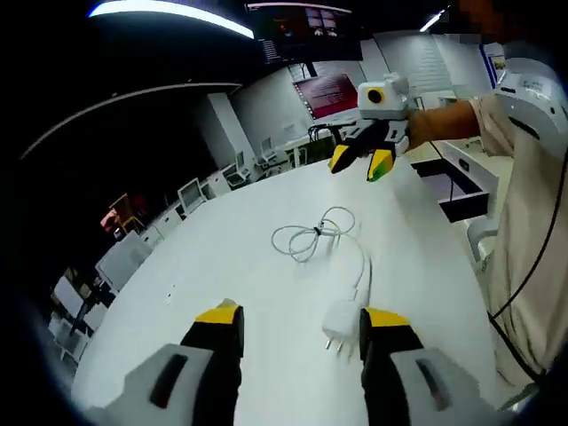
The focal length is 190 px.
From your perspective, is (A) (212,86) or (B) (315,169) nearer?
(B) (315,169)

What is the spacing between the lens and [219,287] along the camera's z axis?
0.332 metres

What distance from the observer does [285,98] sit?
369.6 cm

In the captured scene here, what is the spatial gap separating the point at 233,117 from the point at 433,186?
4.284 m

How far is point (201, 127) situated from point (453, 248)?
4627 millimetres

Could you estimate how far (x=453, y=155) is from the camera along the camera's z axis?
0.510 metres

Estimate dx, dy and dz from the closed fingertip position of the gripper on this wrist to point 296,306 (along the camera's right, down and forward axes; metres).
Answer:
(0.001, 0.069, 0.111)

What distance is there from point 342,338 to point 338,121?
71.4cm

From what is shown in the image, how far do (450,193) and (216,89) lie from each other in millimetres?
4611

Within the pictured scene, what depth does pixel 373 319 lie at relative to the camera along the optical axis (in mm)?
88

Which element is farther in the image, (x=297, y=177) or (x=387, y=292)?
(x=297, y=177)

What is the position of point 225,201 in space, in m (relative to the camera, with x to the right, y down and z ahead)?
(-0.369, -0.090, 0.906)

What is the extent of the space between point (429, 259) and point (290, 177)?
0.653 meters

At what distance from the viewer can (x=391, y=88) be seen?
194 mm

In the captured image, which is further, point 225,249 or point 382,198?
point 225,249

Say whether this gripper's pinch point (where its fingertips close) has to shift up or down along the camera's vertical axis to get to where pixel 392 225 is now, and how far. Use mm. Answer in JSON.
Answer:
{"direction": "up", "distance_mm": 38}

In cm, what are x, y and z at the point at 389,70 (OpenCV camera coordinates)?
(200.5, -326.6, 278.6)

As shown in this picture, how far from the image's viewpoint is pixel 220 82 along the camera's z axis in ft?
9.689

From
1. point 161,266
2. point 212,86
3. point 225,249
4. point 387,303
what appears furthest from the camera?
point 212,86

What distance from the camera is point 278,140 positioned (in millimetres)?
4298

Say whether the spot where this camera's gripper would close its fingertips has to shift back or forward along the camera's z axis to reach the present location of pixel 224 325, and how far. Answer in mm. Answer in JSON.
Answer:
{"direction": "back", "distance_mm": 45}

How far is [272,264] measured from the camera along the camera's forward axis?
1.106ft

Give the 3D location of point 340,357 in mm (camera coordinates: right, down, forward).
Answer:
(44, 145, 153)

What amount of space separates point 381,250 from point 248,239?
0.317 m

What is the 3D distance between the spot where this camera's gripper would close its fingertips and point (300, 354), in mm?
114

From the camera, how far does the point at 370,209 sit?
0.353 m

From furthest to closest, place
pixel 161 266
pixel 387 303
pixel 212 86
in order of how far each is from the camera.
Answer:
pixel 212 86, pixel 161 266, pixel 387 303
